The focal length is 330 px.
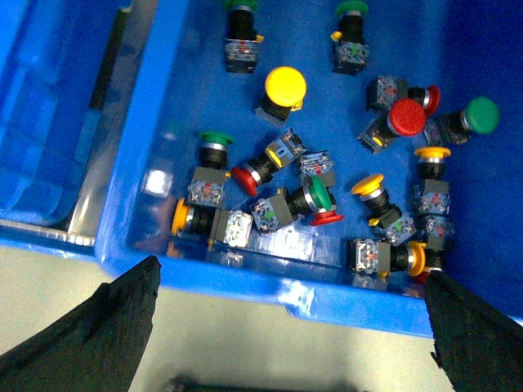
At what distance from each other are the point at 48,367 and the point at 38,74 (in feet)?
0.683

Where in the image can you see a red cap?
(408,119)

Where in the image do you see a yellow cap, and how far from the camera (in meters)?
(286, 86), 0.310 meters

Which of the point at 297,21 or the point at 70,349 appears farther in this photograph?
the point at 297,21

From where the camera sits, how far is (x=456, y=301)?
0.275ft

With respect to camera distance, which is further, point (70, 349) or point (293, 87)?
point (293, 87)

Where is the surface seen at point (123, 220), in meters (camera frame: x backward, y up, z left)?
(-0.161, -0.010, 0.068)

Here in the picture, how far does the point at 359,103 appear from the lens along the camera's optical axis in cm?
37.4

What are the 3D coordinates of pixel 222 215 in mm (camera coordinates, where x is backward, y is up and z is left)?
(-296, -13, 35)

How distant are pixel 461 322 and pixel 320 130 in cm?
29.6

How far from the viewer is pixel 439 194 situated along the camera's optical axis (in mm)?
344

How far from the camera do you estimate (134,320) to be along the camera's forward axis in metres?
0.084

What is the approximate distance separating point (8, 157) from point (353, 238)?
0.960 feet

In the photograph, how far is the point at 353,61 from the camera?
1.163ft

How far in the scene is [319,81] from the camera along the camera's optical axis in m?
0.371

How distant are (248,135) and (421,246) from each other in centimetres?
21.0

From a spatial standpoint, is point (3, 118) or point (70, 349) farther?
point (3, 118)

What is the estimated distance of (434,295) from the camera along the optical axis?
9.3 centimetres

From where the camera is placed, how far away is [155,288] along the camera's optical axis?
0.323ft
